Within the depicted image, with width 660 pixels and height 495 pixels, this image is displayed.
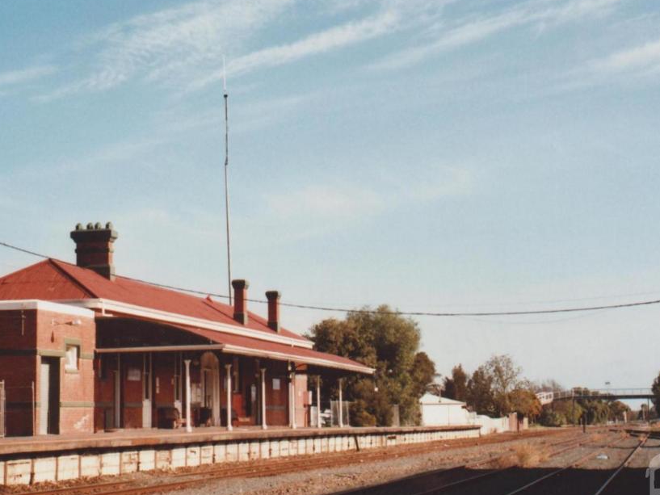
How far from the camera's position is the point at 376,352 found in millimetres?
66924

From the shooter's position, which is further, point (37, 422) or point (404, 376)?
point (404, 376)

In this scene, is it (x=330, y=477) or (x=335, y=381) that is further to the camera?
(x=335, y=381)

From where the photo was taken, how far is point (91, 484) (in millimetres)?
19167

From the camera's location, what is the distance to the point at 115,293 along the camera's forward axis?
101ft

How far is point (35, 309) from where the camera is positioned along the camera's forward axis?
24995mm

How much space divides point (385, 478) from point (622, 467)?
797 centimetres

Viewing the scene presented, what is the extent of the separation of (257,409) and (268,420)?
0.94 metres

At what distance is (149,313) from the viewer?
3094cm

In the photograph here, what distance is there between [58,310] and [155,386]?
5556 mm

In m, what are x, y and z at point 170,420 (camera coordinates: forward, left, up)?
(29.76, 5.17, -5.62)

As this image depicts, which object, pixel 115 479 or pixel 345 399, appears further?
pixel 345 399

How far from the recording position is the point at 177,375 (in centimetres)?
3142

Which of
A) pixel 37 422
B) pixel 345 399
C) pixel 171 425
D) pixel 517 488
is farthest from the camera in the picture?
pixel 345 399

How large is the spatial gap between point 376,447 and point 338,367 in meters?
3.88

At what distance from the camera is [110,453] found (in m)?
21.3

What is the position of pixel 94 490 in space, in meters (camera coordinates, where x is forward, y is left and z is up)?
(17.51, 4.50, -4.66)

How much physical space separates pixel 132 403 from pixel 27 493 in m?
12.8

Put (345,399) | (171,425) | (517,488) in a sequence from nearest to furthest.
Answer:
(517,488), (171,425), (345,399)

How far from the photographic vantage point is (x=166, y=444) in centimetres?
2364

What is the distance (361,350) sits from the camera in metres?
62.6

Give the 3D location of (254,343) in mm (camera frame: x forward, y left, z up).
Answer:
(35051, 2899, -3672)

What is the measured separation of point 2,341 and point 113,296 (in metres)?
5.09
